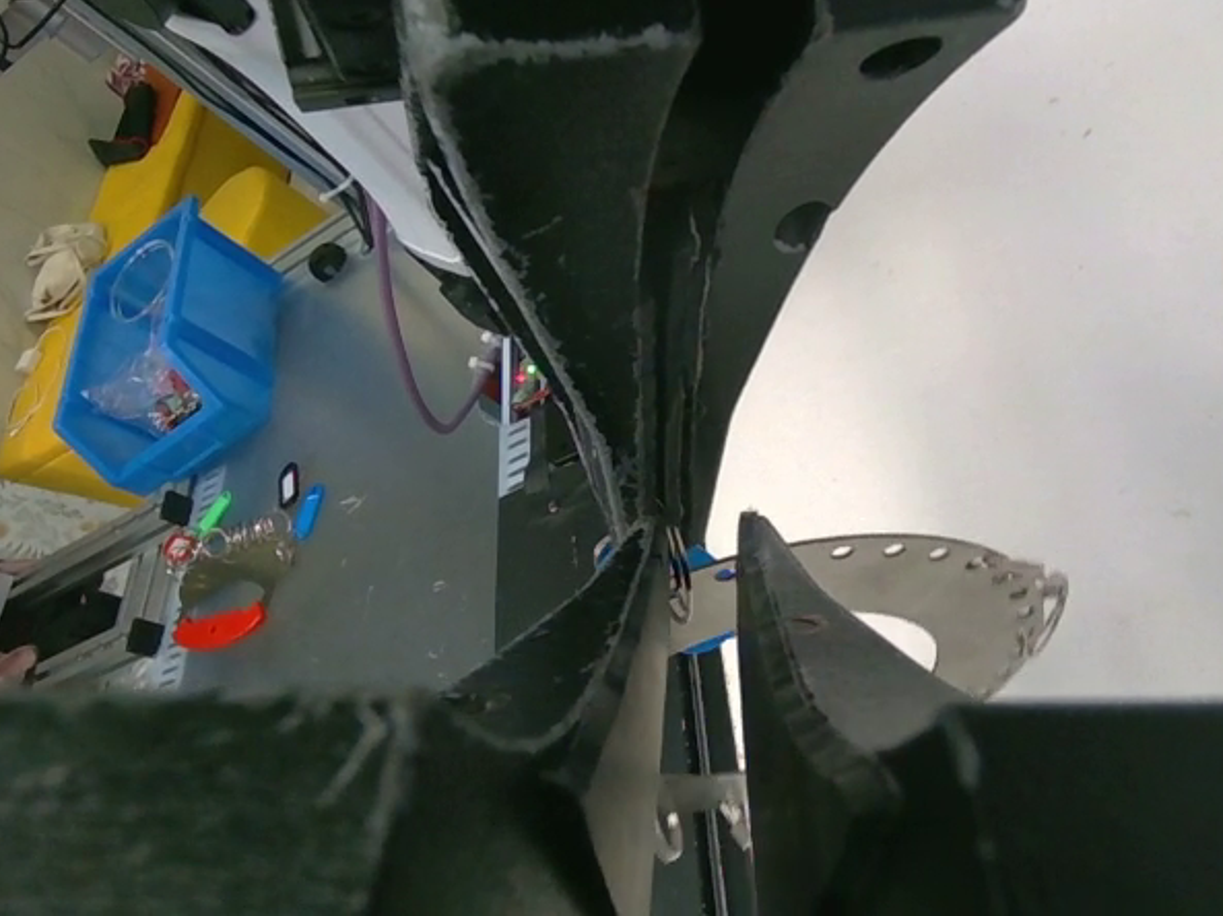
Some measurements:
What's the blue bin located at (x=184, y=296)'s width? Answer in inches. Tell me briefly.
The width across the blue bin located at (x=184, y=296) works out to 9.5 in.
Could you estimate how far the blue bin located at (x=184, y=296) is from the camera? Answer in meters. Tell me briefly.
The z-distance from the camera to the blue bin located at (x=184, y=296) is 0.781 m.
